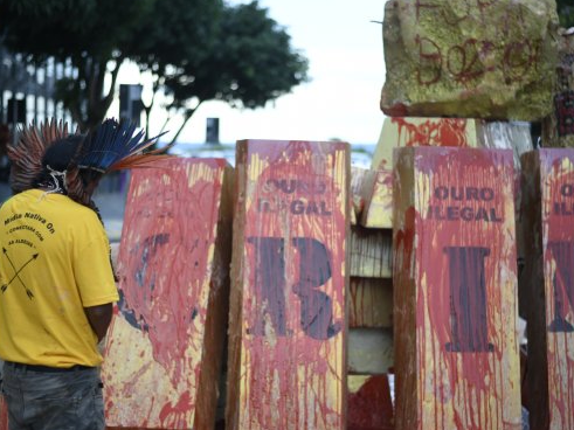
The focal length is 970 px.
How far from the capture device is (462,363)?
4.54m

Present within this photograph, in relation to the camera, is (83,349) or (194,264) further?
(194,264)

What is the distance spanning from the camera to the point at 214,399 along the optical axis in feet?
15.7

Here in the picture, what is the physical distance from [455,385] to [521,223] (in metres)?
1.18

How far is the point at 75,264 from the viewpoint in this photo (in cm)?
314

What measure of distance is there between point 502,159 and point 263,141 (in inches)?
47.1

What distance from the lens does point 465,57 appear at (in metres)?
5.87

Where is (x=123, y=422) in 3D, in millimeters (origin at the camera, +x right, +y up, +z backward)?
(-757, -961, -4508)

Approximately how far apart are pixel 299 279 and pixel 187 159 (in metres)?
0.90

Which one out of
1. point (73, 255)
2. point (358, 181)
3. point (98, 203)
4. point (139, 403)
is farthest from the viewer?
point (98, 203)

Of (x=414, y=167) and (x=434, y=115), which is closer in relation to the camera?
(x=414, y=167)

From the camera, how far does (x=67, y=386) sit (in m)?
3.17

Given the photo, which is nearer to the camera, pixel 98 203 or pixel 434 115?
pixel 434 115

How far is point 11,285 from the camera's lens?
321 cm

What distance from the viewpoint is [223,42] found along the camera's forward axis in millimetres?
32295

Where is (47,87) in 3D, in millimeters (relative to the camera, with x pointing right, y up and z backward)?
(-7807, 4171, -31877)

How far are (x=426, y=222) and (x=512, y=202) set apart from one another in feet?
1.51

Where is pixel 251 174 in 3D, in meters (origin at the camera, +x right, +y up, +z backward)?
(-0.18, 0.20, -4.86)

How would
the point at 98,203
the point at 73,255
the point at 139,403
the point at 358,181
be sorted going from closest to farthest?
the point at 73,255
the point at 139,403
the point at 358,181
the point at 98,203

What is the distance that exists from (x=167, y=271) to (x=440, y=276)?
133cm

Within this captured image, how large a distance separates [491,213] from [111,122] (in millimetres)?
2077

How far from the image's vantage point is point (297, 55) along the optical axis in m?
35.1

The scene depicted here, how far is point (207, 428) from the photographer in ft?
15.2
